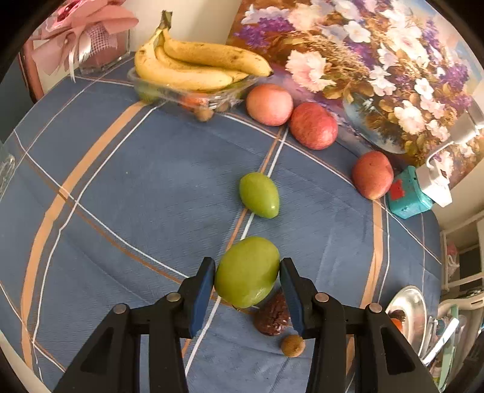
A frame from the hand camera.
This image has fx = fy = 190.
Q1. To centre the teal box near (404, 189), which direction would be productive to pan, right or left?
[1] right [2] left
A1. 1

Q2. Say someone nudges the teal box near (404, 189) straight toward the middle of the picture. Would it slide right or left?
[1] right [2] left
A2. 2

